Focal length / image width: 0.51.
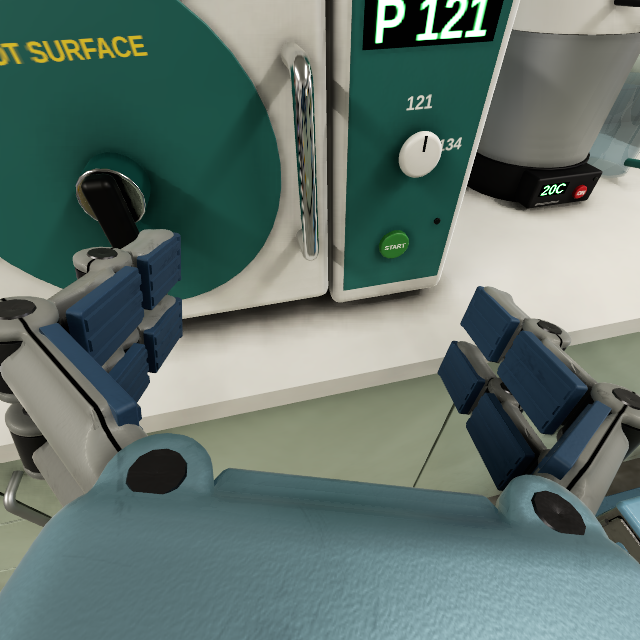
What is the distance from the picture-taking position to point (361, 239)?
0.35m

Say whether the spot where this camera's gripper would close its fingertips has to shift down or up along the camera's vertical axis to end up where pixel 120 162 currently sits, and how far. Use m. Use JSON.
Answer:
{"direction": "up", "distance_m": 0.107}

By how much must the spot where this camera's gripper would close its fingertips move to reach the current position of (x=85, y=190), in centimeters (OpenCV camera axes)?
(-15.2, -7.9, 7.1)

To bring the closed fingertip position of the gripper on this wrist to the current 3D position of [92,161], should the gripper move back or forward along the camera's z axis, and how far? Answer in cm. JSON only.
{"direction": "forward", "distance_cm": 9.0}

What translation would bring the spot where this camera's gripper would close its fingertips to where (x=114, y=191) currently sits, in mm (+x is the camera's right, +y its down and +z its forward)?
(-138, -81, 78)

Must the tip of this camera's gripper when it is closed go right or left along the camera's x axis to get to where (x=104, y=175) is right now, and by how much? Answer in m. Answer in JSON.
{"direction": "left", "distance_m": 0.143}

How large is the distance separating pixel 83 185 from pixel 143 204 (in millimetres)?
38

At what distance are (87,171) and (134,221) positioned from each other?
4.1 centimetres

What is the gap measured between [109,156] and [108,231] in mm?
54

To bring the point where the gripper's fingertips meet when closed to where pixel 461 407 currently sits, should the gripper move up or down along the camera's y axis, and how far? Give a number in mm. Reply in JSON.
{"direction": "down", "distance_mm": 40}

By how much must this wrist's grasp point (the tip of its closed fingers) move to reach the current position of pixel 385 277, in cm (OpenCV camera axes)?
(7.4, -4.5, 24.7)

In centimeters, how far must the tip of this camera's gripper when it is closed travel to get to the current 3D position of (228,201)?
19.0

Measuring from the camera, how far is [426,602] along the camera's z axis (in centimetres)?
3.9

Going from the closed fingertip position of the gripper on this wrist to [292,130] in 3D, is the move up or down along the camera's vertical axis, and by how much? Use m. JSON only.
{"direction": "up", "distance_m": 0.143}

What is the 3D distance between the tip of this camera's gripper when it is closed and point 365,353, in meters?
0.24

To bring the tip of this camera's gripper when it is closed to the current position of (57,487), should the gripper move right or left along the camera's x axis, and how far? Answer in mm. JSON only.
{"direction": "left", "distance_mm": 62}

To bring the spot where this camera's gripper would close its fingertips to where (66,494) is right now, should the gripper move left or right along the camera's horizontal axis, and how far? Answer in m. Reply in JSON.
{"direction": "left", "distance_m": 0.058}

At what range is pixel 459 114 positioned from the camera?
0.28m

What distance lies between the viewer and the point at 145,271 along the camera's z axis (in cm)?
10.9

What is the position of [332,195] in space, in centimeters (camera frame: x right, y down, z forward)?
(1.2, -11.6, 32.0)
